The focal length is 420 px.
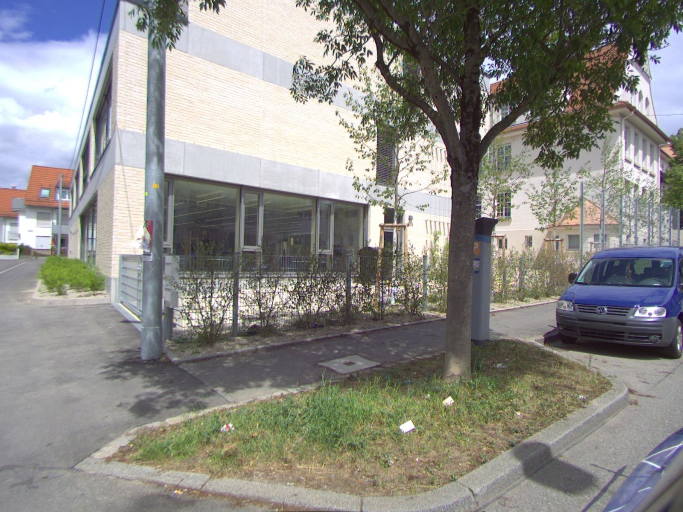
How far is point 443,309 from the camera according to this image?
9.93m

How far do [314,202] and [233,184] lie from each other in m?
3.64

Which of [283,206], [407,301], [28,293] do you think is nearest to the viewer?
[407,301]

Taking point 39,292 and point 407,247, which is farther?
point 39,292

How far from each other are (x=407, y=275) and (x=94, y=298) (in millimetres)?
8063

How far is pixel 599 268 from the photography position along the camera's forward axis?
9.27m

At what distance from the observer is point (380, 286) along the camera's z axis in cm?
812

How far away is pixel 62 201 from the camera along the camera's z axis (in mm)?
48766

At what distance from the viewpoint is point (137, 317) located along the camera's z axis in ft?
28.6

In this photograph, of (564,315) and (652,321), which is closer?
(652,321)

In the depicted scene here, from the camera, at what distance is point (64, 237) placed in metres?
49.6

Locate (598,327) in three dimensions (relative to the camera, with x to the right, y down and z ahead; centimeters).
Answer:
(419, 113, 722)

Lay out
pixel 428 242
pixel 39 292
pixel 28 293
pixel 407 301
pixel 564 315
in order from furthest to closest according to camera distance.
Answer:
1. pixel 428 242
2. pixel 28 293
3. pixel 39 292
4. pixel 407 301
5. pixel 564 315

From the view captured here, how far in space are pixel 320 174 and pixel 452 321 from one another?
8.85 metres

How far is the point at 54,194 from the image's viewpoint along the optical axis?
48670 millimetres

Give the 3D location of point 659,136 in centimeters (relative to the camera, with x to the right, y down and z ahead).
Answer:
(2735, -996, 3820)

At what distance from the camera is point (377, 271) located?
8.17m

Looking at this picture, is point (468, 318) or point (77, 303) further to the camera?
point (77, 303)

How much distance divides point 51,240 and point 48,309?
155 ft

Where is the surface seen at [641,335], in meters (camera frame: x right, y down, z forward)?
(4.63, 1.17, 6.87)

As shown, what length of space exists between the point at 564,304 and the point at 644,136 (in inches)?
1394

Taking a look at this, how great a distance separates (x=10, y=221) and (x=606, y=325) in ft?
240

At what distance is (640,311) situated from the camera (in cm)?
684
